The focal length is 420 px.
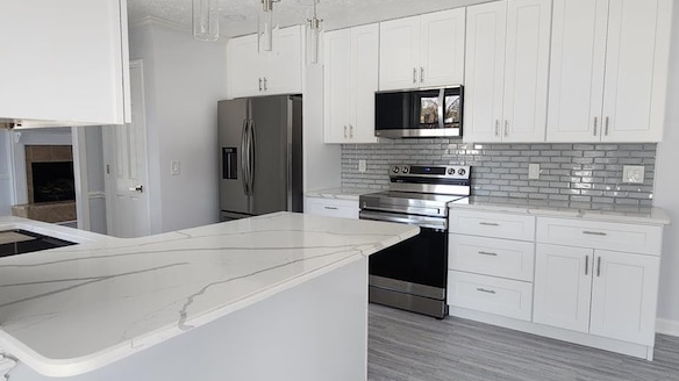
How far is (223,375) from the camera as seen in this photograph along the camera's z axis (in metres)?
1.41

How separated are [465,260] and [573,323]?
0.78m

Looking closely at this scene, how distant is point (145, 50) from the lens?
141 inches

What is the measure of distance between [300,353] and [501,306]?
5.83 ft

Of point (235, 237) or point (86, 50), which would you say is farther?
point (235, 237)

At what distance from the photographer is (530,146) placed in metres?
3.22

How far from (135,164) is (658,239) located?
401 cm

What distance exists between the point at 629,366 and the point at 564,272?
62cm

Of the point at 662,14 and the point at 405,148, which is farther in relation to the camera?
the point at 405,148

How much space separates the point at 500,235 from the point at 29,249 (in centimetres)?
280

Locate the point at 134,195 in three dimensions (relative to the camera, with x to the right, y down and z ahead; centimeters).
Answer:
(-188, 5, 385)

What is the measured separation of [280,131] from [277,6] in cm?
99

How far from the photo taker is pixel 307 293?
5.69ft

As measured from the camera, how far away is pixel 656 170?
2814 mm

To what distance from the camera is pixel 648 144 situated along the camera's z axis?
2.83 meters

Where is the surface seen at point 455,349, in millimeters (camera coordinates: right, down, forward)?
(742, 1017, 2671)

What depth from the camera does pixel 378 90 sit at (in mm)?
3563

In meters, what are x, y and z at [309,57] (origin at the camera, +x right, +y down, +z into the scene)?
(-0.14, -0.61, 1.91)

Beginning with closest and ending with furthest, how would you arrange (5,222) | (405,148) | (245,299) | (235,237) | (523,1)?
(245,299) → (235,237) → (5,222) → (523,1) → (405,148)

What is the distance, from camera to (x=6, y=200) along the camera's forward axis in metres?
6.40

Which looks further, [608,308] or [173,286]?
[608,308]

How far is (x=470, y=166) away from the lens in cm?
343

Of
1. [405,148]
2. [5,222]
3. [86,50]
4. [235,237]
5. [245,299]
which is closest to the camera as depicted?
[86,50]
